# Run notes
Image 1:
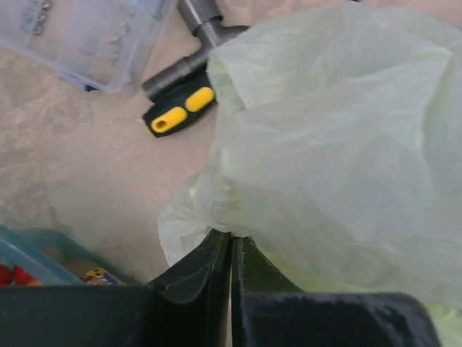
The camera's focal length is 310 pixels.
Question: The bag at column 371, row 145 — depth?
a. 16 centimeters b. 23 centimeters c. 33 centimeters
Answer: a. 16 centimeters

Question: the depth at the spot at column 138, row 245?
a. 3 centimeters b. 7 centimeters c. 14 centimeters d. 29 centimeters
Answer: d. 29 centimeters

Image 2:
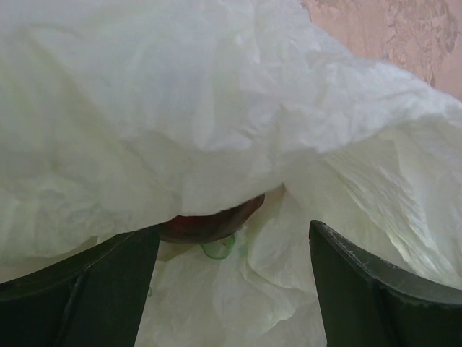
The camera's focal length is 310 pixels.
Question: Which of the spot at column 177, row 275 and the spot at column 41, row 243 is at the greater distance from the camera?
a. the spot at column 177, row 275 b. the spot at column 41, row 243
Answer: a. the spot at column 177, row 275

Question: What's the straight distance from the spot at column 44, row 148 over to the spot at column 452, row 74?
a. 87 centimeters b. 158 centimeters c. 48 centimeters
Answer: c. 48 centimeters

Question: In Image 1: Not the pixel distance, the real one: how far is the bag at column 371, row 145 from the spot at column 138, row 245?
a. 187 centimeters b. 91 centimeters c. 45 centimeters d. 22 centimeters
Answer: d. 22 centimeters

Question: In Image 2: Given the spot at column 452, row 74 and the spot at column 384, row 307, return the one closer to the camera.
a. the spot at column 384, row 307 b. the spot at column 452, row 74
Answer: a. the spot at column 384, row 307

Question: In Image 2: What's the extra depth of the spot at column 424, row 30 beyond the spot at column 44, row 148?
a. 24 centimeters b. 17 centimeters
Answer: a. 24 centimeters

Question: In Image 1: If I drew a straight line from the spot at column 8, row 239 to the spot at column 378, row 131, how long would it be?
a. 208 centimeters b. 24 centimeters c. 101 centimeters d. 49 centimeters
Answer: b. 24 centimeters

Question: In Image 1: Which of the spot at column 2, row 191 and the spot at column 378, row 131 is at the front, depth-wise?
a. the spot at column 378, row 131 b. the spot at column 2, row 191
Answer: a. the spot at column 378, row 131

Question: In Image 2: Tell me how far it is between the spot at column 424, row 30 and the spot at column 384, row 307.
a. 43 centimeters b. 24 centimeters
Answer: a. 43 centimeters

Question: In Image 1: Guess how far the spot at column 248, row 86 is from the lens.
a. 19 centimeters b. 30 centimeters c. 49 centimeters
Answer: a. 19 centimeters

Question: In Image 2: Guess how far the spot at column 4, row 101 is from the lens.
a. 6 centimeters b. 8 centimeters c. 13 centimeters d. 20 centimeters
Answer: c. 13 centimeters

